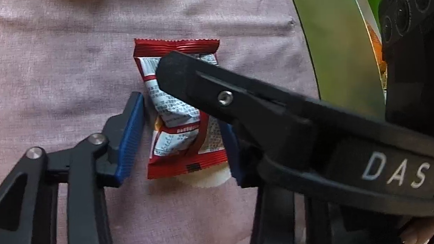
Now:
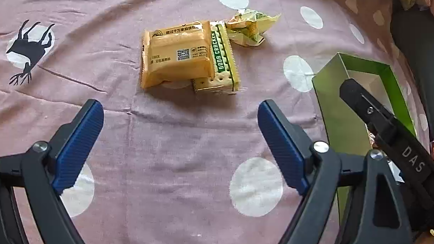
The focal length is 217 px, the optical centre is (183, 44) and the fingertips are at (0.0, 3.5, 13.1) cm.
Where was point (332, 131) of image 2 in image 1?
[315, 45]
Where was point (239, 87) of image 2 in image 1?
out of view
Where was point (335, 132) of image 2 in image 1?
[319, 46]
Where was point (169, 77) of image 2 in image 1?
out of view
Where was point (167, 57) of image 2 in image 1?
out of view
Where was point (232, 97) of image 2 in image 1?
out of view
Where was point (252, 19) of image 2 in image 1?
out of view
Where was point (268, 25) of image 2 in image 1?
out of view
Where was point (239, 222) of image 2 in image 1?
[183, 199]
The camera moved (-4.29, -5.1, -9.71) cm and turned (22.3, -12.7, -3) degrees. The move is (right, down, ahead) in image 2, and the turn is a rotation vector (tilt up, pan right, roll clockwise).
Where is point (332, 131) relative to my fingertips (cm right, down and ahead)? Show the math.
Same point in image 1: (315, 45)
Lens distortion: too large to triangulate
Depth ≈ 23.9 cm
Right of the camera ≈ 21.4 cm
Down from the camera ≈ 12.5 cm
Offset = (right, down, depth) - fingertips = (21.4, 12.5, 23.9) - (0.0, 3.5, 13.1) = (21.4, 9.0, 10.8) cm
Would the fingertips close on that exact spot? no
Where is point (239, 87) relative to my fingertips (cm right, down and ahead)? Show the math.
Same point in image 1: out of view, so can't triangulate
Depth ≈ 25.4 cm
Right of the camera ≈ 6.9 cm
Down from the camera ≈ 5.2 cm
Offset = (right, down, depth) - fingertips = (6.9, 5.2, 25.4) - (0.0, 3.5, 13.1) = (6.9, 1.7, 12.3) cm
Would the fingertips close on that exact spot? no
